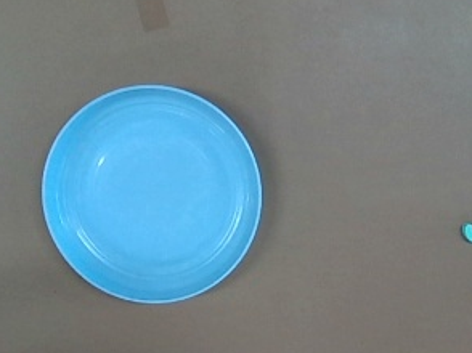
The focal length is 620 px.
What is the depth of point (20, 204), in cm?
58.2
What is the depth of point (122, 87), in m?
0.565
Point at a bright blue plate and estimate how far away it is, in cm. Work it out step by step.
Position in the image: (151, 178)
Edge pixels: (74, 116), (229, 272)
Size in pixels = √((229 − 74)² + (272 − 116)²) = 220 px
True size ≈ 19.7 cm
Depth = focal length × true size ÷ size in pixels = 620 × 19.7 ÷ 220 = 55.5 cm
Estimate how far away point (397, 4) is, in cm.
55.4
